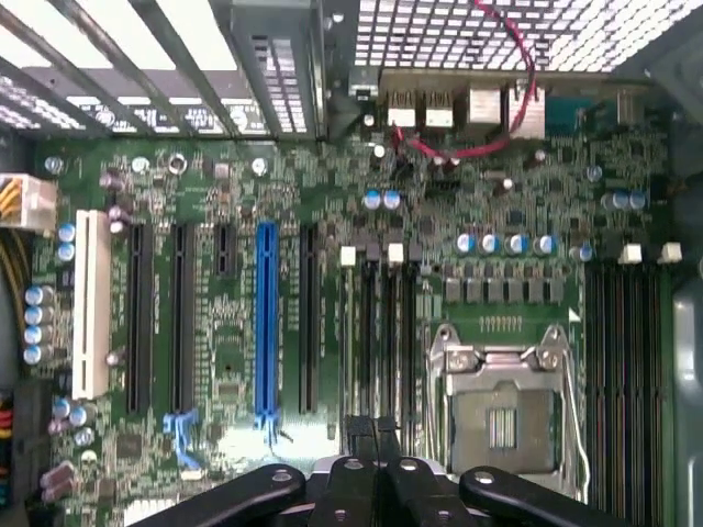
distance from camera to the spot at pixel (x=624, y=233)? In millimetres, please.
222 millimetres
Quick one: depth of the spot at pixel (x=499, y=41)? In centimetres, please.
16.1 centimetres
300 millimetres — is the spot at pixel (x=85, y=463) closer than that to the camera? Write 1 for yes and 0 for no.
1
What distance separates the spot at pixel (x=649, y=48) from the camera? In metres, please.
0.166 metres
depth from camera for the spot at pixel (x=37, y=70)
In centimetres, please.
14.6 centimetres
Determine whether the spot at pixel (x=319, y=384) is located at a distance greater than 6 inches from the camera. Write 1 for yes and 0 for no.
1
